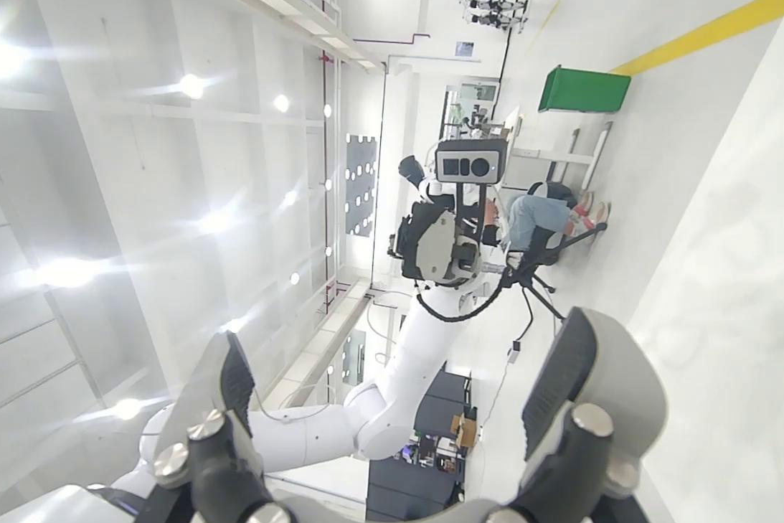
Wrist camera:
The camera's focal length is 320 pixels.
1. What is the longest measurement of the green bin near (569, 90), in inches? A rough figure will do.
Probably 19 inches.
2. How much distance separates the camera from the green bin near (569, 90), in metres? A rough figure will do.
Its depth is about 2.05 metres.
